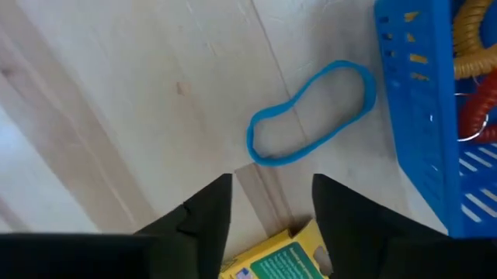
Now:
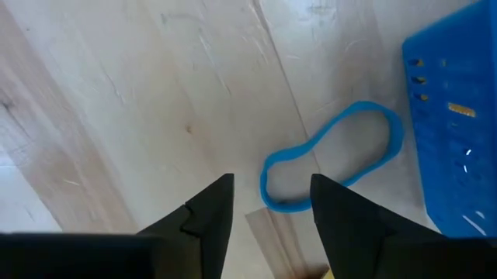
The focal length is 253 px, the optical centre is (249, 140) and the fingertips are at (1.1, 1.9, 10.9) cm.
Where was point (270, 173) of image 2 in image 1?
[256, 130]
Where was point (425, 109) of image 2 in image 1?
[393, 66]
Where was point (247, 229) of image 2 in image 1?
[237, 183]
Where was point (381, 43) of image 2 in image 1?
[356, 3]
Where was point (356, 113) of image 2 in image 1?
[333, 71]
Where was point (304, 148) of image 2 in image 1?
[287, 105]
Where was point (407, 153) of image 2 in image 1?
[380, 109]
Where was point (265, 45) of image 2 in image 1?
[246, 6]
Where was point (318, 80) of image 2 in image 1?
[298, 41]
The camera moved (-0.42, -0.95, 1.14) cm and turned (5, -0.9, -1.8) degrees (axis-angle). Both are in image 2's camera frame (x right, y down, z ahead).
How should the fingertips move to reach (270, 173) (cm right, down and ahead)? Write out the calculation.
Match in image 1: (256, 130)
Lens distortion: small
Corrected for the turn = (256, 130) rotated by (-5, 0.9, 1.8) degrees = (260, 152)
Parallax in y = 152 − 173 = -21 px
Pixels from centre = 152 − 140 = 12 px
Depth = (focal length × move down − pixels from centre × move ahead) / parallax = (253 × (-0.95) − 12 × 1.14) / (-21) = (-240.35 − 13.68) / (-21) = -254.03 / (-21) = 12.1 cm
Right of the camera = (x − centre x) × depth / focal length = (270 − 249) × 12.1 / 253 = 1.0 cm
Down from the camera = (y − centre y) × depth / focal length = (173 − 140) × 12.1 / 253 = 1.6 cm
Offset = (right, down, depth) − fingertips = (1.0, 1.6, 12.1) − (1.1, 1.9, 10.9) = (-0.1, -0.3, 1.2) cm
Between the fingers? maybe
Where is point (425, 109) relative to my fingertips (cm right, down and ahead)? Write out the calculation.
Match in image 1: (393, 66)
Lens distortion: small
Corrected for the turn = (393, 66) rotated by (-5, 0.9, 1.8) degrees = (397, 93)
Parallax in x = 397 − 425 = -28 px
Pixels from centre = 397 − 249 = 148 px
Depth = (focal length × move right − pixels from centre × move ahead) / parallax = (253 × (-0.42) − 148 × 1.14) / (-28) = (-106.26 − 168.72) / (-28) = -274.98 / (-28) = 9.8 cm
Right of the camera = (x − centre x) × depth / focal length = (425 − 249) × 9.8 / 253 = 6.8 cm
Down from the camera = (y − centre y) × depth / focal length = (109 − 140) × 9.8 / 253 = -1.2 cm
Offset = (right, down, depth) − fingertips = (6.8, -1.2, 9.8) − (1.1, 1.9, 10.9) = (5.7, -3.1, -1.1) cm
Between the fingers? no
